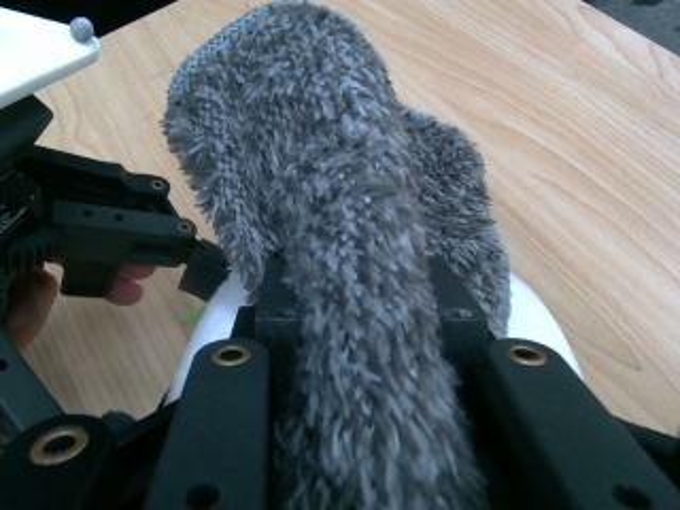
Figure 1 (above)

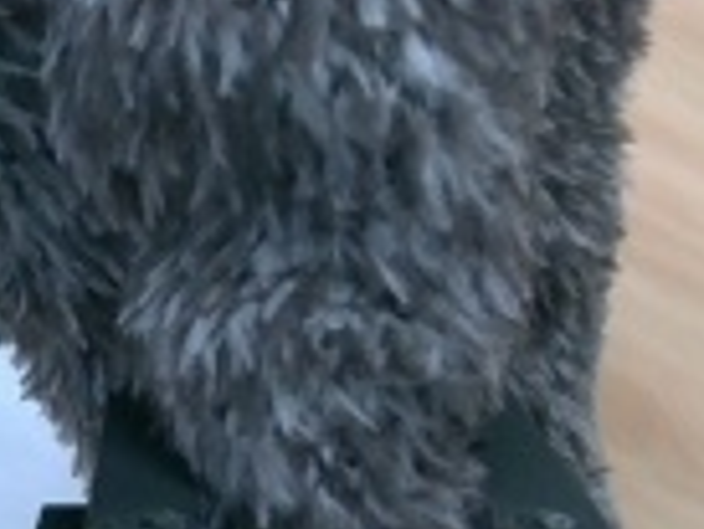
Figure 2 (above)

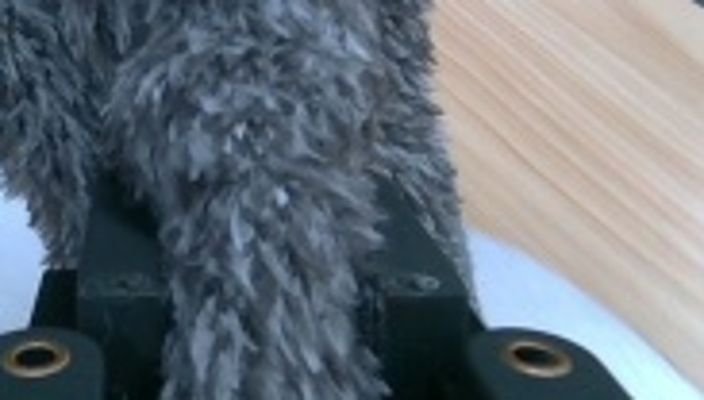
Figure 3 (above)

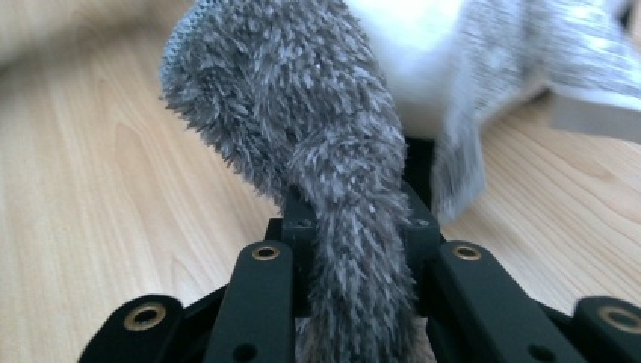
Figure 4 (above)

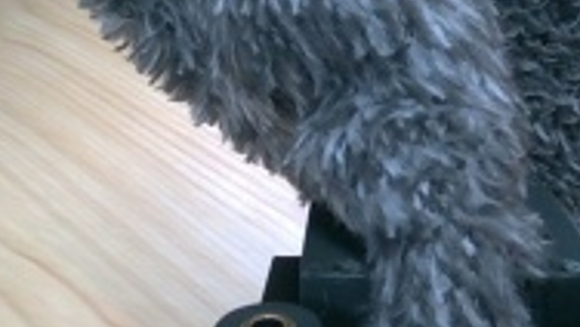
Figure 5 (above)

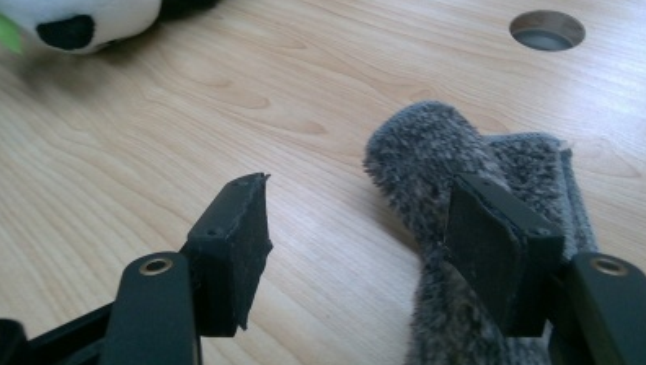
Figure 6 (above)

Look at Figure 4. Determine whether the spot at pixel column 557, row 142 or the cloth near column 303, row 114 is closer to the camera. Looks like the cloth near column 303, row 114.
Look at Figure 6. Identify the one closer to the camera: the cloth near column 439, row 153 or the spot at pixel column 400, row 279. Closer: the cloth near column 439, row 153
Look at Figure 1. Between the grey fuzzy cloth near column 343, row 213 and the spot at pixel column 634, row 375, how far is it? About 0.198 metres apart.
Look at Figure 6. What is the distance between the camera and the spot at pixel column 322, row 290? The camera is 0.174 metres from the spot at pixel column 322, row 290.
